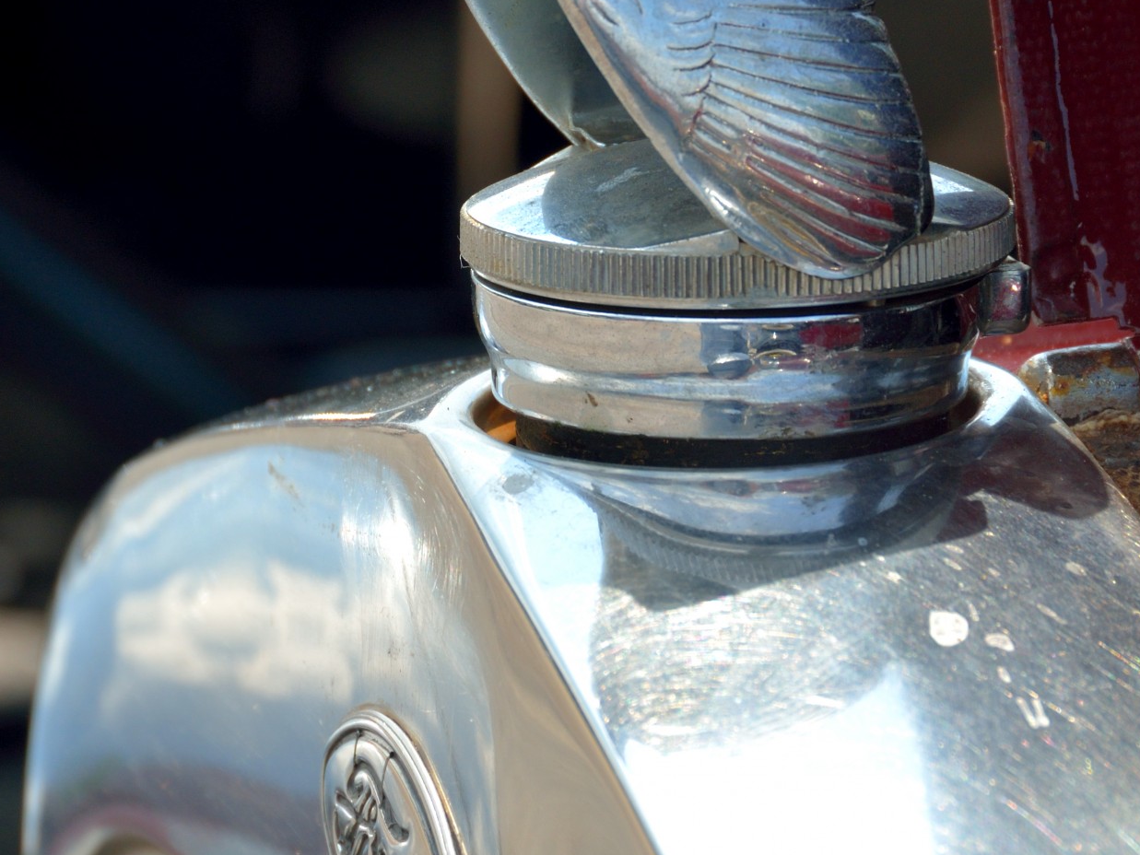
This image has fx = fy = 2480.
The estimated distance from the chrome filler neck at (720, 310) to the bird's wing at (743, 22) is five centimetres.
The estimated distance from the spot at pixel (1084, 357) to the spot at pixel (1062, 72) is five centimetres.
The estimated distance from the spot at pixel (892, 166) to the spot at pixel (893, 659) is seven centimetres.
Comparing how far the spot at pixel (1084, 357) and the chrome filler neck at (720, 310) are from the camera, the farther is the spot at pixel (1084, 357).
